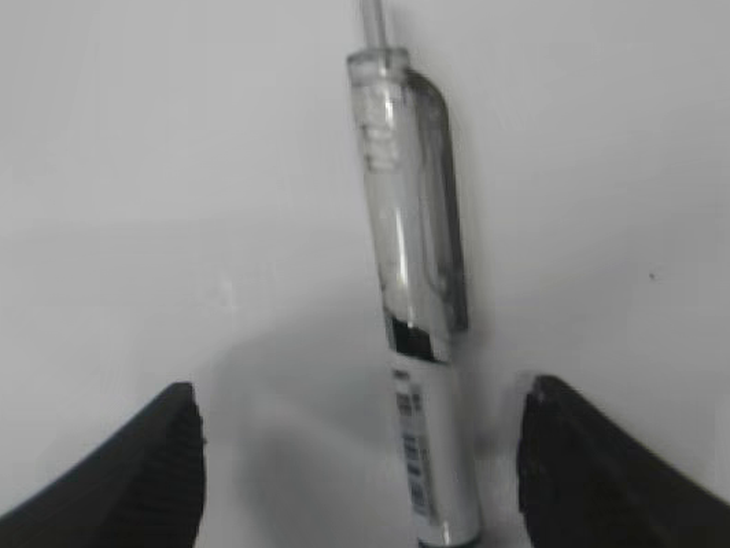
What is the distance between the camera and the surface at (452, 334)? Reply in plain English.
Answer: Close to 11.5 centimeters.
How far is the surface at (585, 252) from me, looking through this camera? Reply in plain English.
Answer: It's about 11.6 centimeters away.
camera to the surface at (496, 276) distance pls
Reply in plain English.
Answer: Close to 12.0 centimeters.
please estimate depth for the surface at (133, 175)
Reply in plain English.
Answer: The surface at (133, 175) sits about 12.9 centimeters away.
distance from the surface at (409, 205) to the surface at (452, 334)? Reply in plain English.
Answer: 2.3 centimeters
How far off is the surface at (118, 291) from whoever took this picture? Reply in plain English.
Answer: About 13.3 centimeters.
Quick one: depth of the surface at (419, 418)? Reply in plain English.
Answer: About 11.6 centimeters.
